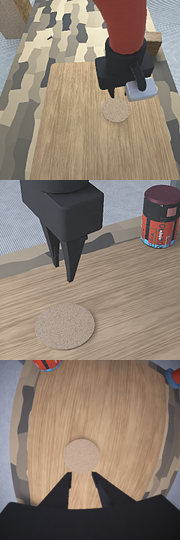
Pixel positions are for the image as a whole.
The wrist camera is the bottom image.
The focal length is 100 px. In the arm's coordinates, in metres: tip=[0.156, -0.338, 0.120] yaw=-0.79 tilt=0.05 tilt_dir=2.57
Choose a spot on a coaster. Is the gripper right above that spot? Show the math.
Coaster: at (81, 456)
Spot straight below the gripper: (81, 455)
Error right in the picture ≈ 0.001 m
Error up in the picture ≈ -0.003 m
Picture right, in the arm's axes = (cos(yaw), sin(yaw)) = (cos(-0.79), sin(-0.79)) = (0.704, -0.710)
Picture up, in the arm's axes = (-sin(yaw), cos(yaw)) = (0.710, 0.704)
Move = error right × picture right + error up × picture up = 0.001 × (0.704, -0.710) + (-0.003) × (0.710, 0.704) = (-0.001, -0.003) m
Target = tip + move = (0.156, -0.338) + (-0.001, -0.003) = (0.155, -0.341) m
Distance to move = √((-0.001)² + (-0.003)²) = 0.003 m
Lined up (within 0.02 m)? 0.003 < 0.02, so yes
